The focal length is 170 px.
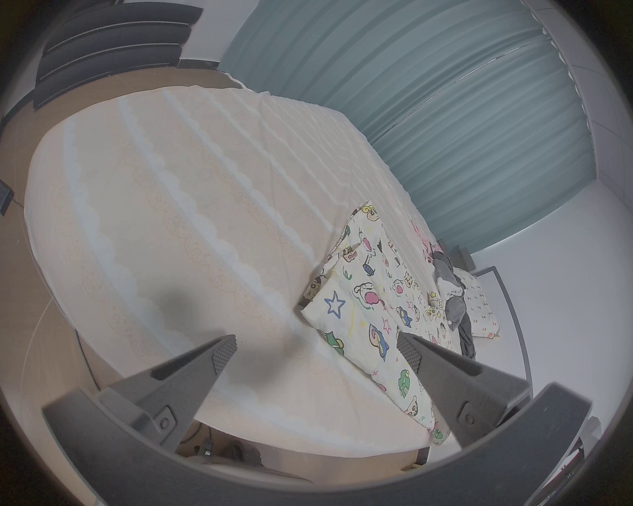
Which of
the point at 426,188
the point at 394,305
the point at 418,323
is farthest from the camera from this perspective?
the point at 426,188

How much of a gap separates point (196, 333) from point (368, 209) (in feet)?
1.173

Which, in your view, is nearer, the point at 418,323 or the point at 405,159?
the point at 418,323

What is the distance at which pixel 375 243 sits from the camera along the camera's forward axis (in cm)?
33.5

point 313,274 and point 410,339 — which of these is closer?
point 410,339

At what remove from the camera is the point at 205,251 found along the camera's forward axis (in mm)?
125

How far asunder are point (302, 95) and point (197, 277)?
1678mm

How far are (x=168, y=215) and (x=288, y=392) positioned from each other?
0.178m

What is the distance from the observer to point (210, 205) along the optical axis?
14.3 cm

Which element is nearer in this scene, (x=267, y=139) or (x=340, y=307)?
(x=340, y=307)

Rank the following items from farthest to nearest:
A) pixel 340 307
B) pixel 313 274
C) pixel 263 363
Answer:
1. pixel 313 274
2. pixel 340 307
3. pixel 263 363

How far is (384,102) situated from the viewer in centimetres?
99.6

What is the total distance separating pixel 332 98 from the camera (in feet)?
3.553

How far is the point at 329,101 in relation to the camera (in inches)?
43.64

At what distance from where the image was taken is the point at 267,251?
0.167 metres

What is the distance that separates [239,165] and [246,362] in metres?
0.213

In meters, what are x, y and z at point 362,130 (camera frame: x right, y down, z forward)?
(0.389, -1.001, 1.194)

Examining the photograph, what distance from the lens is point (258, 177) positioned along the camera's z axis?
20.3 centimetres

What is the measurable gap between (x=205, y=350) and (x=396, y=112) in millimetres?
1636

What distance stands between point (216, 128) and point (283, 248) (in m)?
0.199

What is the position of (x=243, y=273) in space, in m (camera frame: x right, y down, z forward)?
(-0.062, 0.018, 0.141)

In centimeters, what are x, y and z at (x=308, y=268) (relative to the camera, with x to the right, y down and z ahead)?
(-0.8, 1.8, 19.5)

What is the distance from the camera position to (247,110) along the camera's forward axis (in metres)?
0.258
